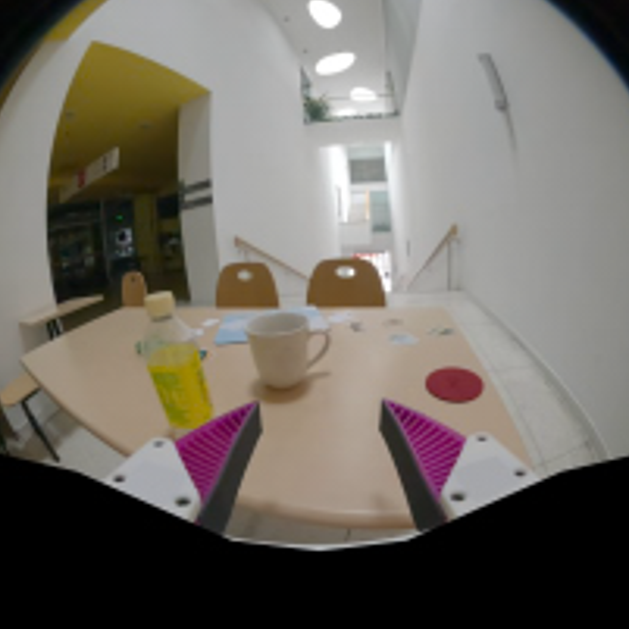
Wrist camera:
Ranking the light wooden table @ <345, 392> and the spot at pixel <220, 176> by depth, the farther comes out as the spot at pixel <220, 176>.
The spot at pixel <430, 395> lies at roughly 335 millimeters from the camera.
The 3D distance between the white cup @ <289, 348> and the light wooden table @ <345, 392> comes to 99 millimeters.
